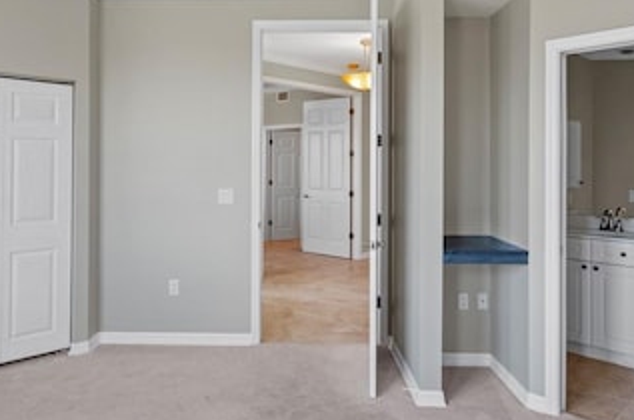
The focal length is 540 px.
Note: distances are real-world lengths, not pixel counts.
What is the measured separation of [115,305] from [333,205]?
14.7ft

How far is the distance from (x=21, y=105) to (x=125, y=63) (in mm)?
797

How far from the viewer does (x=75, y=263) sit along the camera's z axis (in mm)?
3759

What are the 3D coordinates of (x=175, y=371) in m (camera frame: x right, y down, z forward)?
(-0.92, 1.02, 3.50)

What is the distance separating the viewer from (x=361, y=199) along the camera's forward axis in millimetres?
7567

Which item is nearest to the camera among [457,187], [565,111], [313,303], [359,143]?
[565,111]

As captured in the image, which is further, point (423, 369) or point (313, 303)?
point (313, 303)

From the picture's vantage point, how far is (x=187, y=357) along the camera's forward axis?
3758 millimetres

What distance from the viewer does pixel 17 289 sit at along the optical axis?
11.5 feet

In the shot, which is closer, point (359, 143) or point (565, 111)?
point (565, 111)

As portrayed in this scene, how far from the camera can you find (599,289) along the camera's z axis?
3788mm

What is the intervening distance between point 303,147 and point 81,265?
5.01 meters

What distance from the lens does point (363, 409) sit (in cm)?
305

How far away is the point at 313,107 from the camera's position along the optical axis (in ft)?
26.8

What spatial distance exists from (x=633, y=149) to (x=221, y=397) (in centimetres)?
351

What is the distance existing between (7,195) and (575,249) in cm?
386

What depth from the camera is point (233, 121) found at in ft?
12.9

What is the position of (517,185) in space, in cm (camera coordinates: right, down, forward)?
(118, -16, 326)

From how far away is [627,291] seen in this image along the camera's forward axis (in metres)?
3.67

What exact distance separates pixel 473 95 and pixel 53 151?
9.52 feet

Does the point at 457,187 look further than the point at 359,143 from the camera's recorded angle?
No

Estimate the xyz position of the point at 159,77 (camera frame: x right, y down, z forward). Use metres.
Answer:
(-1.19, -1.00, 3.88)

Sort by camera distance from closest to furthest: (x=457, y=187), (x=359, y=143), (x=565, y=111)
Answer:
(x=565, y=111) → (x=457, y=187) → (x=359, y=143)
